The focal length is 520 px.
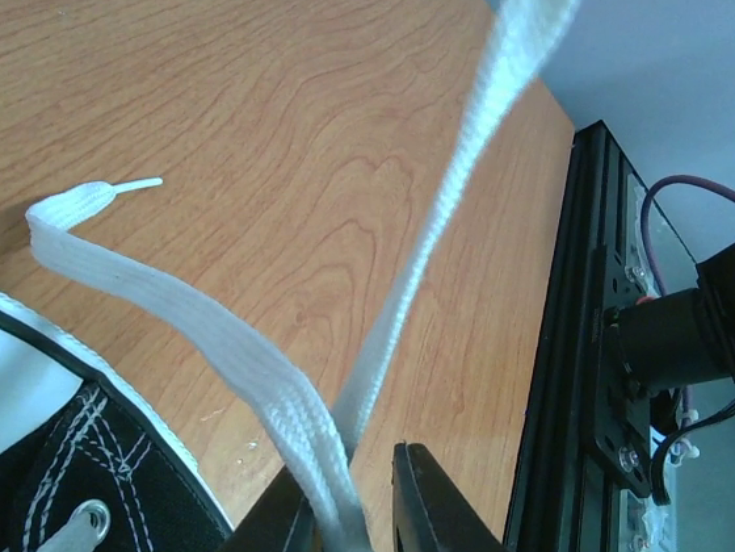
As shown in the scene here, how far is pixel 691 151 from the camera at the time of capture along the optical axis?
564 millimetres

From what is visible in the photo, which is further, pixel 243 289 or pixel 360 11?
pixel 360 11

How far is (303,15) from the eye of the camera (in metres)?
0.28

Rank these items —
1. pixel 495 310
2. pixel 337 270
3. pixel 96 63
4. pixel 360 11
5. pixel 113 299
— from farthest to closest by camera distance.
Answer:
pixel 360 11
pixel 495 310
pixel 337 270
pixel 96 63
pixel 113 299

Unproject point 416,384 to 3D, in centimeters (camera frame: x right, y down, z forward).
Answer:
(2.2, 4.9, 23.3)

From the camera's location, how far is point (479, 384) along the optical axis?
265mm

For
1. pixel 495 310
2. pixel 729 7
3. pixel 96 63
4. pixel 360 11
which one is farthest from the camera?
pixel 729 7

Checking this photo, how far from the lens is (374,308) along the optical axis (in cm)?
23.3

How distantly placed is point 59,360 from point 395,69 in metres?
0.27

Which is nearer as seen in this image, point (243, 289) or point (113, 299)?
point (113, 299)

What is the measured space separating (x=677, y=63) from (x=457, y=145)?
0.33m

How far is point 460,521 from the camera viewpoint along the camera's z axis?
0.07 metres

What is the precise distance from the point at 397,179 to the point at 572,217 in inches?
9.17

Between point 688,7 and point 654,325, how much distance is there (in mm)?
336

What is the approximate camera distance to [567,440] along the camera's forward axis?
0.964ft

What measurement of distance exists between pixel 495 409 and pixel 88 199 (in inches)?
8.26

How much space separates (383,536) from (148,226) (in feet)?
0.46

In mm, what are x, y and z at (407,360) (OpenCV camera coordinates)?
(18, 39, 234)

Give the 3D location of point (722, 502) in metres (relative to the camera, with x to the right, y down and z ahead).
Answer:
(0.301, 0.192, 0.429)

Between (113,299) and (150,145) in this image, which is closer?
(113,299)

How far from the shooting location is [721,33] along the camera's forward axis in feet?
1.60

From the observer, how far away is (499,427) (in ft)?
0.86

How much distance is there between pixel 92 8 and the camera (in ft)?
0.62
